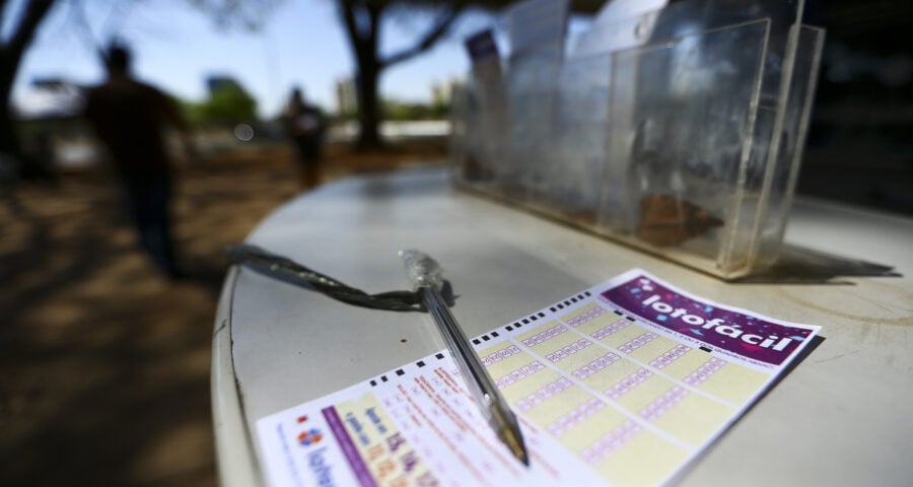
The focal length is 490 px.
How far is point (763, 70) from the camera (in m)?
0.242
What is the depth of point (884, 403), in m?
0.180
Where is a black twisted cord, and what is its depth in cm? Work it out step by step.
Location: (324, 280)
Endpoints: (226, 252), (451, 304)
Size in the image = sqrt((451 - 226)^2 + (304 - 252)^2) = 231 px
Actual size: about 12.2 cm
Depth = focal length * actual size / size in the image = 490 * 12.2 / 231 = 25.9 cm
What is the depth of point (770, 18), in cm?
23.9
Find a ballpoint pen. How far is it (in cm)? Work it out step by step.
Location: (465, 351)
Endpoints: (408, 250), (528, 465)
Size in the image = sqrt((528 - 408)^2 + (465 - 250)^2) = 246 px
Actual size: about 9.8 cm
Depth = focal length * actual size / size in the image = 490 * 9.8 / 246 = 19.5 cm
